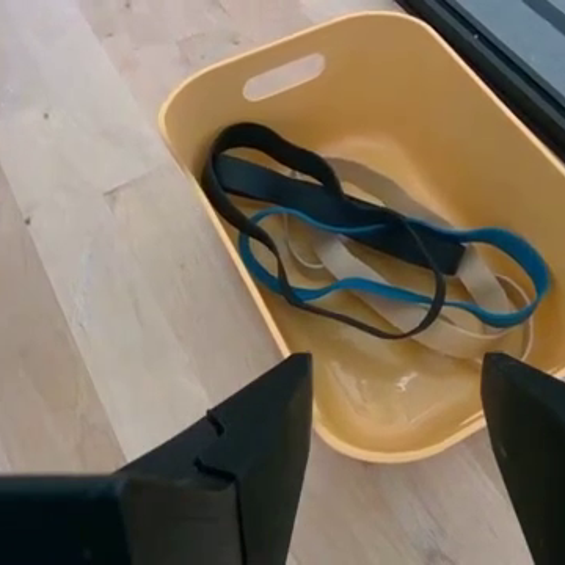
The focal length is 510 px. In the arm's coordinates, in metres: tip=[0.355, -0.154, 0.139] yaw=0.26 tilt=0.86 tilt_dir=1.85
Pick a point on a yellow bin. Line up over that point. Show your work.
Yellow bin: pixel (397, 110)
Where the gripper would land: (378, 474)
Offset right in the image ≈ 0.017 m
Offset up in the image ≈ 0.195 m
Image right, in the arm's axes = (cos(yaw), sin(yaw)) = (cos(0.26), sin(0.26)) = (0.966, 0.257)
Image up, in the arm's axes = (-sin(yaw), cos(yaw)) = (-0.257, 0.966)
Move = offset right * image right + offset up * image up = 0.017 * (0.966, 0.257) + 0.195 * (-0.257, 0.966) = (-0.034, 0.193) m
New position = tip + move = (0.355, -0.154) + (-0.034, 0.193) = (0.321, 0.039) m
Distance to move = sqrt((-0.034)^2 + 0.193^2) = 0.196 m
Already lined up (within 0.02 m)? 0.196 >= 0.02, so no
